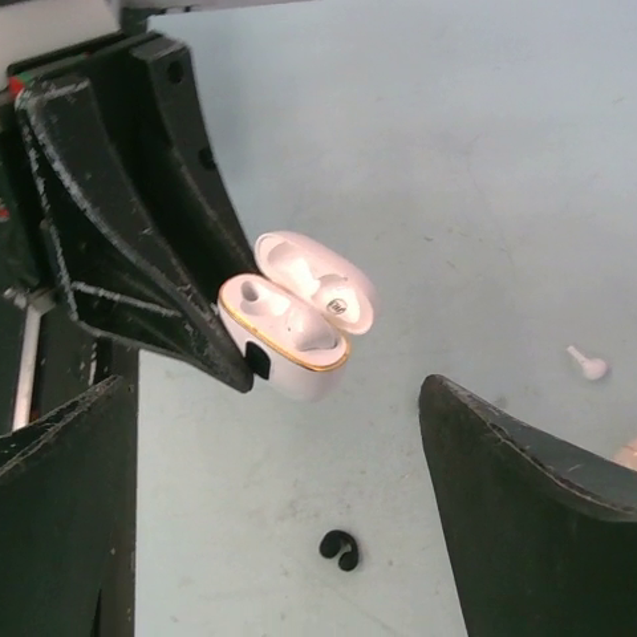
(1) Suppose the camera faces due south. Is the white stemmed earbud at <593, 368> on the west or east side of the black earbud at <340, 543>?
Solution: West.
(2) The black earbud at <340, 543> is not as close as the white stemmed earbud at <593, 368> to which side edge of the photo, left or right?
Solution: Right.
